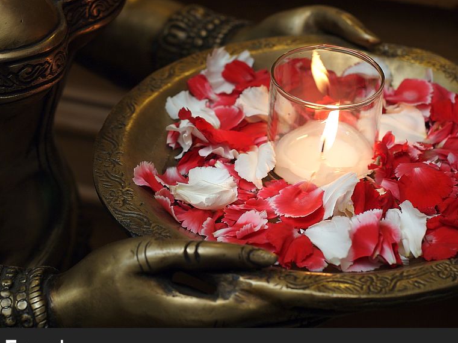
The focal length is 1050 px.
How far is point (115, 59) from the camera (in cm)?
69.5
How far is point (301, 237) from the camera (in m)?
0.476
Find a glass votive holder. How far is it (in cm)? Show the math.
Position in the image: (324, 112)
Edges: (313, 182), (334, 46)
Span in pixels = √((334 - 313)² + (182 - 46)²) = 138 px
True span ≈ 7.0 cm
Depth = focal length · true span / span in pixels = 1050 · 7.0 / 138 = 53.3 cm
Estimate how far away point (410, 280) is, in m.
0.449
